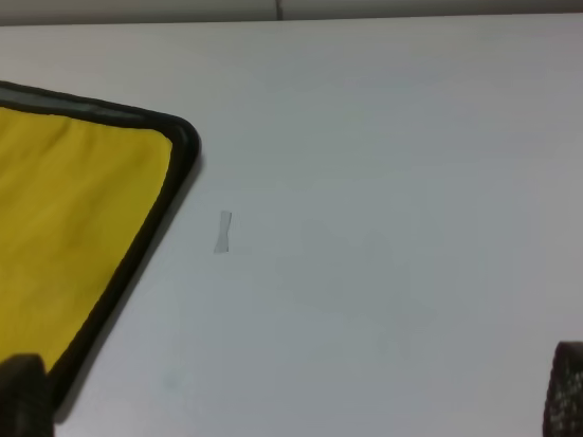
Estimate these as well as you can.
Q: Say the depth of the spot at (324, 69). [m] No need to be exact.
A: 0.59 metres from the camera.
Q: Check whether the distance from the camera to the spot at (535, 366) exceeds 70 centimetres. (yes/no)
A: No.
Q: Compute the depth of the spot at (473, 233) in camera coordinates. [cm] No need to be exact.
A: It's 45 centimetres away.
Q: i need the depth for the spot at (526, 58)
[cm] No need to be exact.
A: Depth: 58 centimetres.
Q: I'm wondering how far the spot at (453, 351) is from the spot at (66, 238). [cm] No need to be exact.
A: The distance is about 27 centimetres.
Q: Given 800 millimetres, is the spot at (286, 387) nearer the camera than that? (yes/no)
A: Yes.
